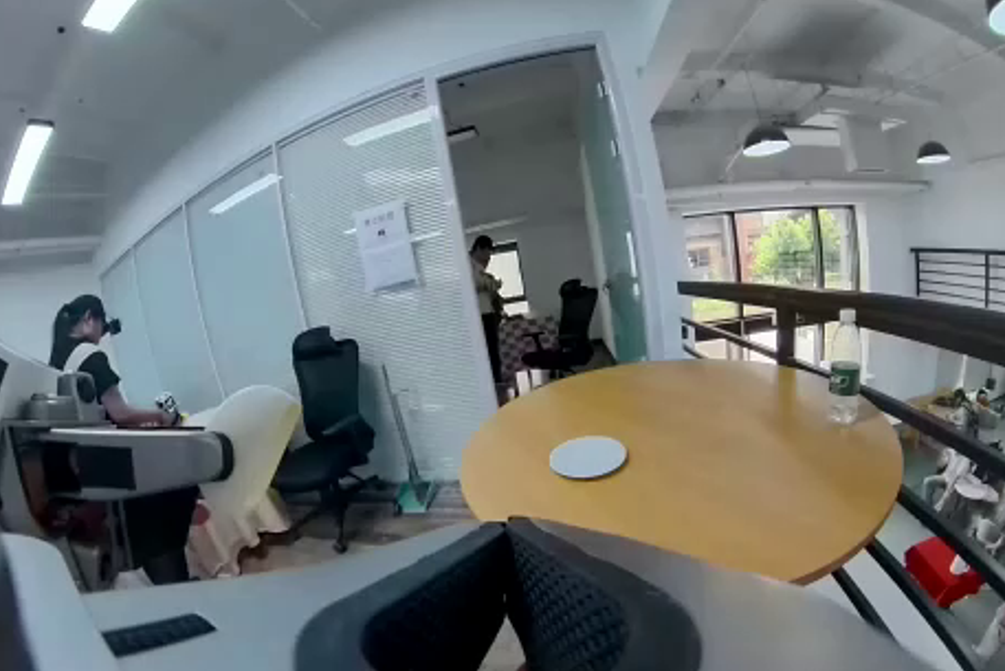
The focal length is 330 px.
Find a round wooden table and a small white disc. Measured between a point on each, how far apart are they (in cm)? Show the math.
Round wooden table: at (777, 456), depth ≈ 49.0 cm
Small white disc: at (588, 456), depth ≈ 63.6 cm
Gap in the image plane ≈ 32.5 cm
Depth gap = 63.6 − 49.0 = 14.6 cm
Straight-line distance = √(gap in the image plane² + depth gap²) = √(32.5² + 14.6²) = 35.6 cm
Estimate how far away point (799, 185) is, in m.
3.564
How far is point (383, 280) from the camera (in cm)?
179.0
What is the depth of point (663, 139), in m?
3.791
